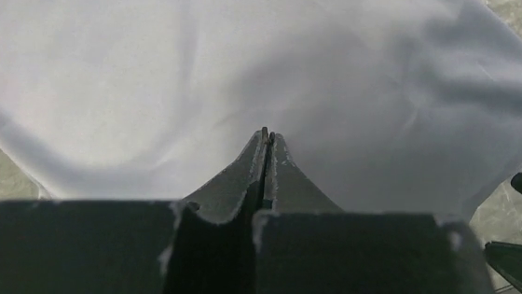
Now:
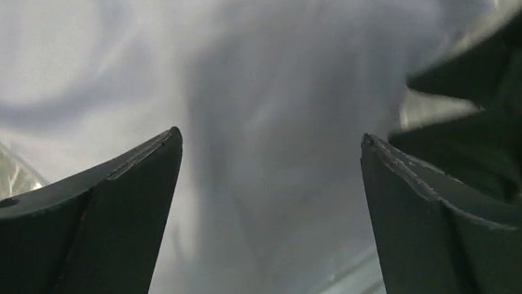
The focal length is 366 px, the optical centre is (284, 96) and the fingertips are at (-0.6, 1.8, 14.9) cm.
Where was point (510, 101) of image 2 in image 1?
out of view
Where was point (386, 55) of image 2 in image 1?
[472, 173]
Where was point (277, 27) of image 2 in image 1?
[368, 146]
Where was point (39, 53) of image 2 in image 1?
[107, 121]
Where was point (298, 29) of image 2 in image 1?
[389, 149]
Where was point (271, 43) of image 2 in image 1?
[358, 162]
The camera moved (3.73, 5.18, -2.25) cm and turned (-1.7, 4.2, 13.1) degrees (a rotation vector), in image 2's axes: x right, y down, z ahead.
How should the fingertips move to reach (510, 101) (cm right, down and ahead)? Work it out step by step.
In image 1: out of view, so can't triangulate
Depth ≈ 19.0 cm
Right of the camera = (x − centre x) × depth / focal length = (510 − 284) × 19.0 / 366 = 11.7 cm
Down from the camera = (y − centre y) × depth / focal length = (101 − 96) × 19.0 / 366 = 0.3 cm
From the fingertips = (right, down, depth) − fingertips = (11.7, 0.3, 19.0) − (-0.6, 1.8, 14.9) = (12.3, -1.5, 4.1) cm
Between the fingers? no
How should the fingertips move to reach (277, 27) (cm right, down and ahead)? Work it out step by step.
In image 1: (368, 146)
Lens distortion: small
With the camera's turn undone = (368, 146) rotated by (1.7, -4.2, -13.1) degrees = (348, 117)
Disparity in y = 117 − 27 = 90 px
Pixels from centre = 117 − 96 = 21 px
Depth = (focal length × move down − pixels from centre × move ahead) / disparity = (366 × 5.18 − 21 × (-2.25)) / 90 = (1895.88 − (-47.25)) / 90 = 1943.13 / 90 = 21.6 cm
Right of the camera = (x − centre x) × depth / focal length = (277 − 284) × 21.6 / 366 = -0.4 cm
Down from the camera = (y − centre y) × depth / focal length = (27 − 96) × 21.6 / 366 = -4.1 cm
From the fingertips = (right, down, depth) − fingertips = (-0.4, -4.1, 21.6) − (-0.6, 1.8, 14.9) = (0.2, -5.9, 6.7) cm
Between the fingers? no
